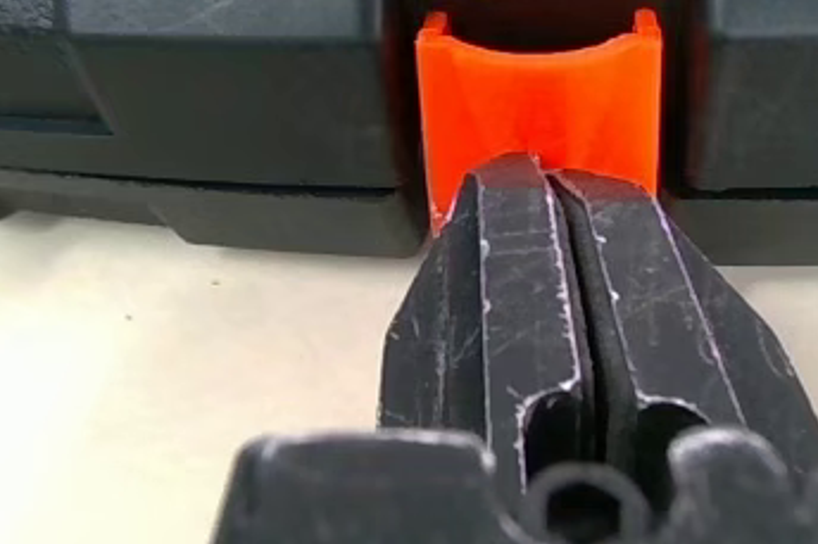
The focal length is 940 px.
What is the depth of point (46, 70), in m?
0.119
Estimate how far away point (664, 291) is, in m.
0.070
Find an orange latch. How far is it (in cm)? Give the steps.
Position in the image: (576, 108)
Edge pixels: (425, 121), (660, 118)
Apparent span = sqrt((660 - 425)^2 + (121 - 118)^2) = 235 px
Actual span: about 2.5 cm
Distance = focal length * actual span / apparent span = 940 * 2.5 / 235 = 10.0 cm
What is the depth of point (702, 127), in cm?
10.9
